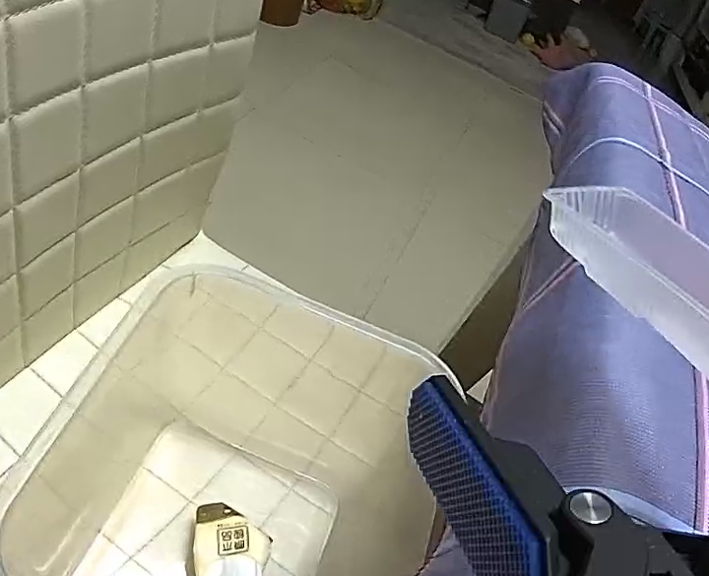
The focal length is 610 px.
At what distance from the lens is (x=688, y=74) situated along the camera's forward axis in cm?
376.6

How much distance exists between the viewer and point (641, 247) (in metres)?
0.340

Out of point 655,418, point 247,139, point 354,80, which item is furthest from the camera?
point 354,80

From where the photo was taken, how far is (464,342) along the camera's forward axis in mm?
825

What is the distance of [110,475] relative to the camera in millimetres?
410

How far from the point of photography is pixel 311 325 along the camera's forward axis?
0.424 m

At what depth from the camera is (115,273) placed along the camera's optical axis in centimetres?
52.7

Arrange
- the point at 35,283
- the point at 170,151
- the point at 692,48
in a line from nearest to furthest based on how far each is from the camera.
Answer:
1. the point at 35,283
2. the point at 170,151
3. the point at 692,48

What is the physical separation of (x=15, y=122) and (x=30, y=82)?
0.026 m

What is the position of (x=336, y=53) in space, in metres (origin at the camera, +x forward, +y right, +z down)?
(2.213, -0.044, -0.894)

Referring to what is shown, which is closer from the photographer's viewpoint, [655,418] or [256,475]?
[655,418]

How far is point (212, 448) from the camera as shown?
1.606 feet

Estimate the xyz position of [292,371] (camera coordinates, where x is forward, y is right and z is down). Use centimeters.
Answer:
(45.5, -4.5, 6.3)

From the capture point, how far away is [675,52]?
4166 millimetres

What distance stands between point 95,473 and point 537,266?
1.096 feet

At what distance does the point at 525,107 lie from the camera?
250.5 centimetres

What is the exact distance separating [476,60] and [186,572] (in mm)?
2707

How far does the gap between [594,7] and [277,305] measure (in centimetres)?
543.0

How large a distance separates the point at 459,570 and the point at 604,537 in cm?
16.8

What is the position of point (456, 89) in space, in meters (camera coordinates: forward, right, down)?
(2.373, 0.444, -0.792)

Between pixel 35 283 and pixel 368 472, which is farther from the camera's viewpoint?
pixel 368 472

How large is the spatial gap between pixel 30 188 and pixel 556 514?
0.368 m
